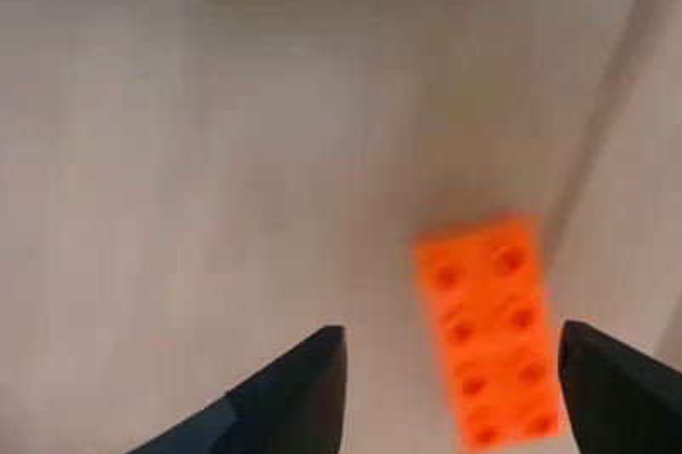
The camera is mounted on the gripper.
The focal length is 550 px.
### Q: lateral offset of the orange block near (x=488, y=337) from the end effector's fingertips. I need it in millimeters. Format: JSON Positive means left.
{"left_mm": -13}

### How much further along its pointing direction must the tool tip go to reach the level of the orange block near (x=488, y=337)? I need it in millimeters. Format: JSON
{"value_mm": 30}

